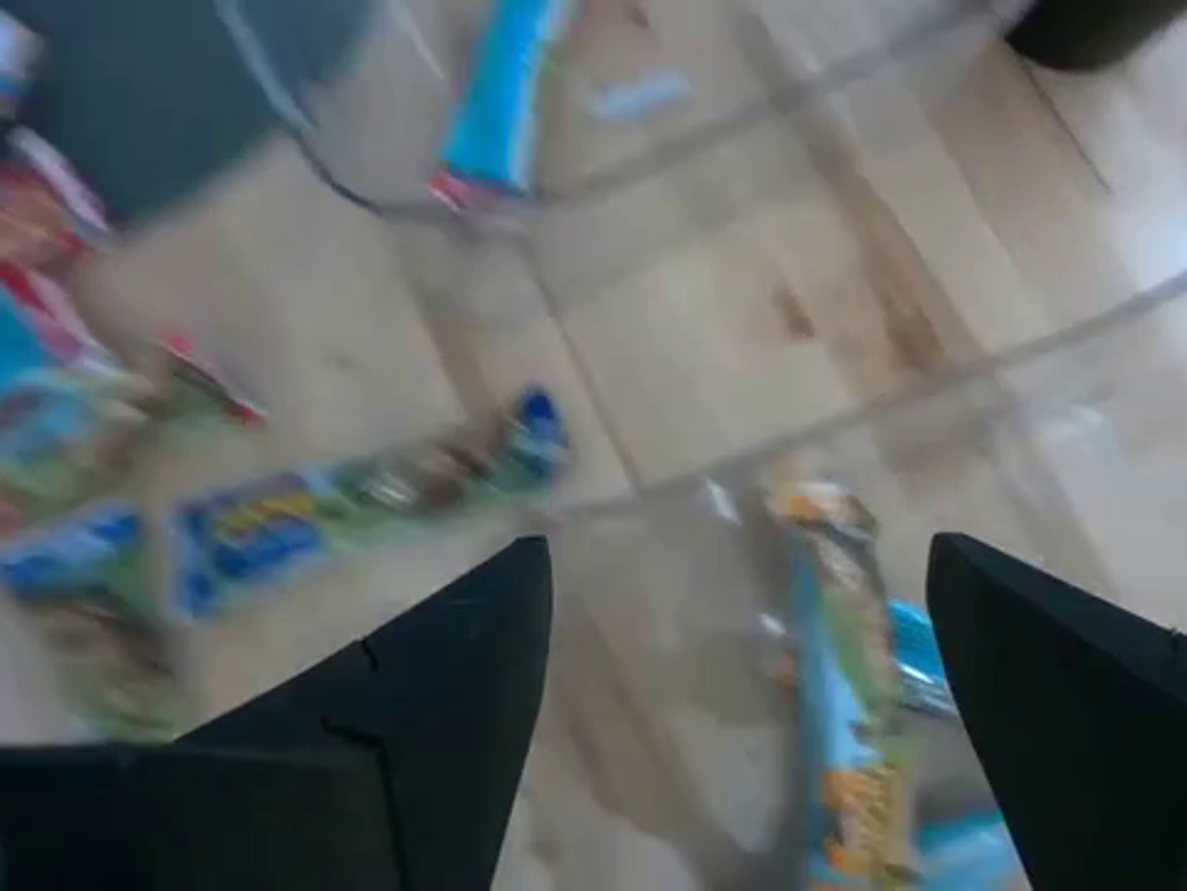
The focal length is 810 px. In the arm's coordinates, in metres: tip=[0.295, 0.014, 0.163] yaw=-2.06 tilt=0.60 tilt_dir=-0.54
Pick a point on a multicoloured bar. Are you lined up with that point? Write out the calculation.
Multicoloured bar: pixel (837, 669)
Spot straight below the gripper: (694, 612)
Gap right in the image ~ 0.042 m
Gap up in the image ~ -0.017 m
Image right, in the arm's axes = (cos(yaw), sin(yaw)) = (cos(-2.06), sin(-2.06)) = (-0.470, -0.883)
Image up, in the arm's axes = (-sin(yaw), cos(yaw)) = (0.883, -0.470)
Move = gap right * image right + gap up * image up = 0.042 * (-0.470, -0.883) + (-0.017) * (0.883, -0.470) = (-0.035, -0.029) m
New position = tip + move = (0.295, 0.014) + (-0.035, -0.029) = (0.260, -0.015) m
Length of the move = sqrt((-0.035)**2 + (-0.029)**2) = 0.045 m
Lined up (within 0.02 m)? 0.045 >= 0.02, so no
